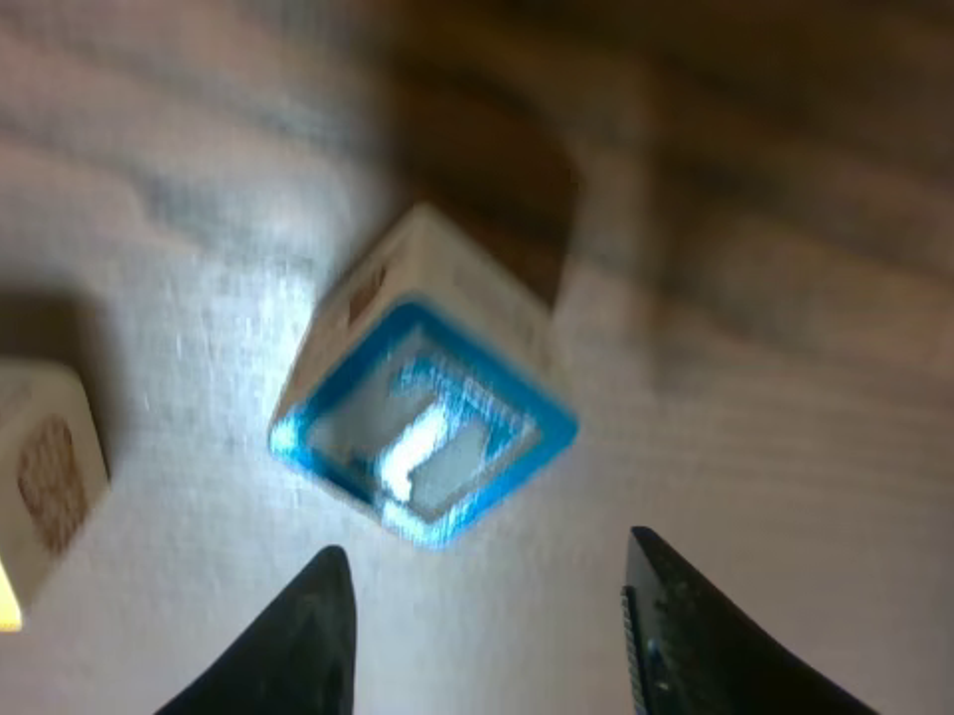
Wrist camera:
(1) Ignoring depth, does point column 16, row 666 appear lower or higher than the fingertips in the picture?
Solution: In the picture, point column 16, row 666 appears lower than the fingertips.
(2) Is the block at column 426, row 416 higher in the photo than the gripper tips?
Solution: Yes.
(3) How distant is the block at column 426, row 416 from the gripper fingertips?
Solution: About 1.2 inches from the block at column 426, row 416.
